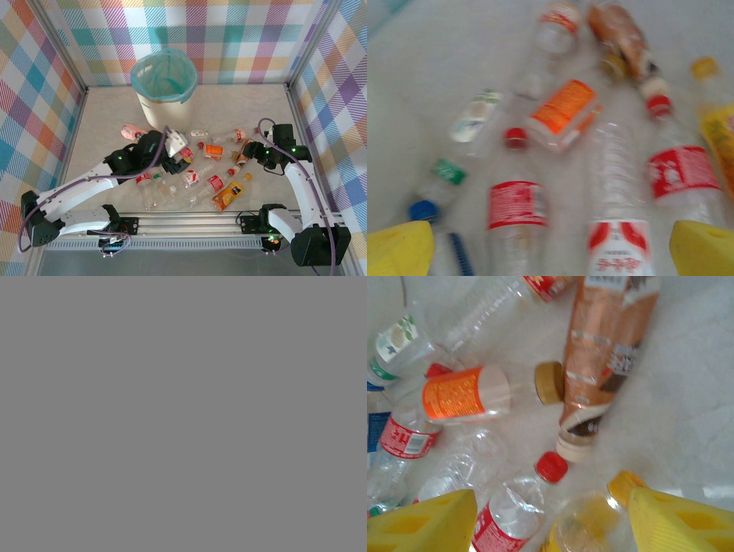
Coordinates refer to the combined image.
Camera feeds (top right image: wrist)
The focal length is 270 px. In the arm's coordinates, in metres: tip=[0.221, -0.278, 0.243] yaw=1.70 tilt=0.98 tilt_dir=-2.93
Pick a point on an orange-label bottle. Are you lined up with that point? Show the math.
Orange-label bottle: at (564, 110)
Where the gripper would land if lowered straight down: (579, 270)
Offset right in the picture ≈ -0.003 m
Offset up in the picture ≈ 0.161 m
Picture right, in the arm's axes = (cos(yaw), sin(yaw)) = (cos(1.70), sin(1.70)) = (-0.129, 0.992)
Picture up, in the arm's axes = (-sin(yaw), cos(yaw)) = (-0.992, -0.129)
Move = offset right · picture right + offset up · picture up = -0.003 · (-0.129, 0.992) + 0.161 · (-0.992, -0.129) = (-0.159, -0.024) m
New position = tip + move = (0.221, -0.278) + (-0.159, -0.024) = (0.062, -0.302) m
Distance to move = √((-0.159)² + (-0.024)²) = 0.161 m
Lined up (within 0.02 m)? 0.161 ≥ 0.02, so no
